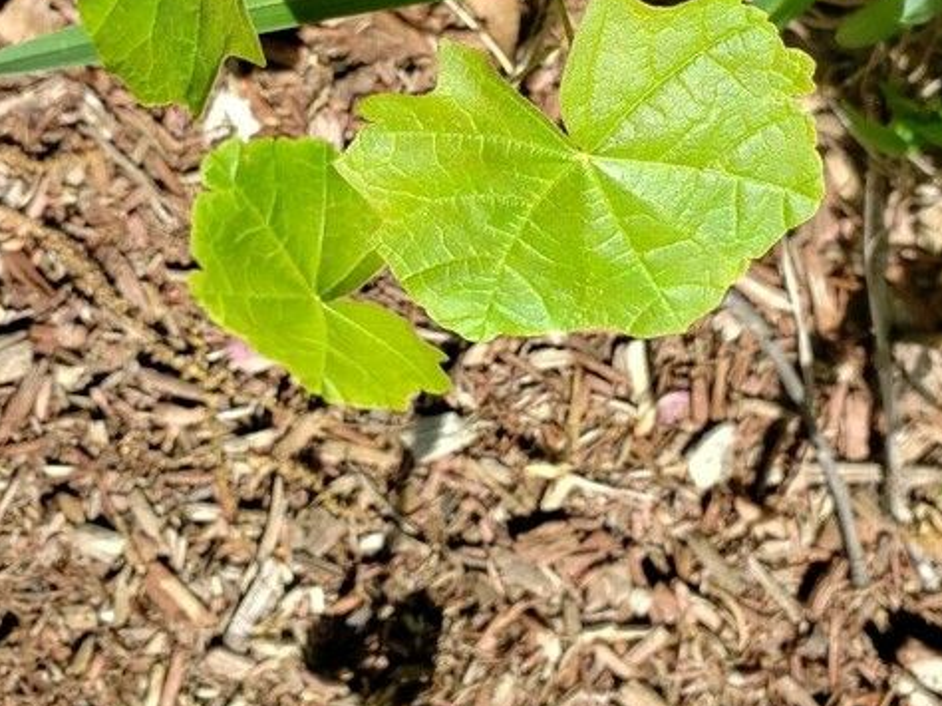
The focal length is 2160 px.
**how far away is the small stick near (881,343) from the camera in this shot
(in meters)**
0.540 meters

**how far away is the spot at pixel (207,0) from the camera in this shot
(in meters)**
0.400 meters

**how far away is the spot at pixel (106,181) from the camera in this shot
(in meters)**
0.532 meters

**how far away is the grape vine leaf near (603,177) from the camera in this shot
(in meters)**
0.392 meters

